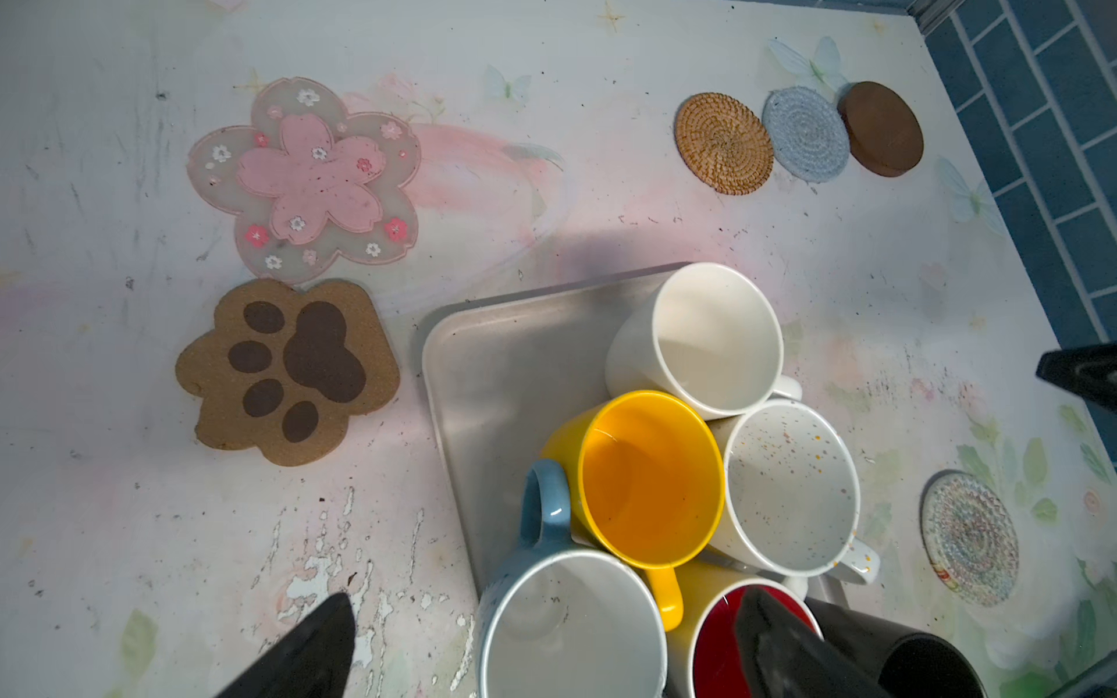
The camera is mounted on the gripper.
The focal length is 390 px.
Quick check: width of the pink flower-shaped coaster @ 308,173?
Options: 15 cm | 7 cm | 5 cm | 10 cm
15 cm
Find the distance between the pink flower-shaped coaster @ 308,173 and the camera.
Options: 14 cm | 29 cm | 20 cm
29 cm
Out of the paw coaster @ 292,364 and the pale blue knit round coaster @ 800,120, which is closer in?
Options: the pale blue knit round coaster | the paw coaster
the paw coaster
